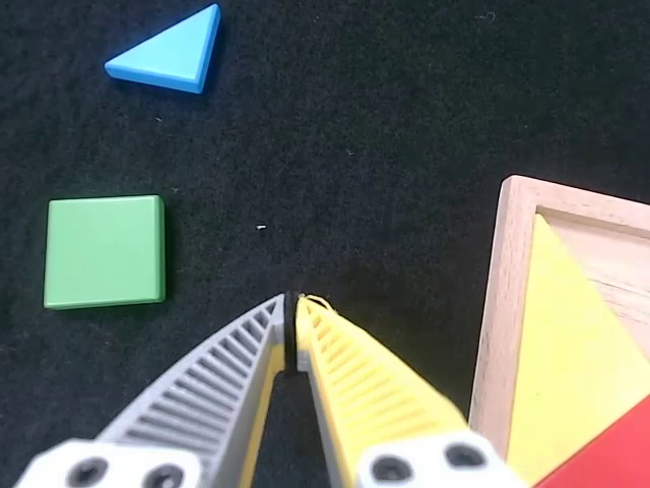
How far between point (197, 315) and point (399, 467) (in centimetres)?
9.9

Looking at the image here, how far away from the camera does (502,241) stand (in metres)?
0.167

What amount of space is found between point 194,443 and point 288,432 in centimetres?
7.7

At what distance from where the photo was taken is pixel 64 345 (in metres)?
0.151

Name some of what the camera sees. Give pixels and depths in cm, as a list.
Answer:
- loose green square [105,250]: 15.0 cm

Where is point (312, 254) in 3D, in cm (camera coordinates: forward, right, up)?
(16.3, -0.1, -0.6)

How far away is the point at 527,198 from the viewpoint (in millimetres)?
171

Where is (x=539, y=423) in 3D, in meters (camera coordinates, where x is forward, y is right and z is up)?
(0.153, 0.074, -0.061)

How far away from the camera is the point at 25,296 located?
15.4cm

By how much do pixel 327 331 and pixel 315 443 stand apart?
0.053 meters

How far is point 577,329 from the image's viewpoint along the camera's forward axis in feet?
0.528

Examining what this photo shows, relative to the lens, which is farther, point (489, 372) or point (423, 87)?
point (423, 87)

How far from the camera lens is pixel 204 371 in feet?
0.316

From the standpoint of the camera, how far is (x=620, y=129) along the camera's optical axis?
181 millimetres

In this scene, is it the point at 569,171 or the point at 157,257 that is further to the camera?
the point at 569,171

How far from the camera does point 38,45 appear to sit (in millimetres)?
175

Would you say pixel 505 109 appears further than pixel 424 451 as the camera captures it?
Yes

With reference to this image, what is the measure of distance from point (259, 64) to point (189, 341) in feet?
0.347
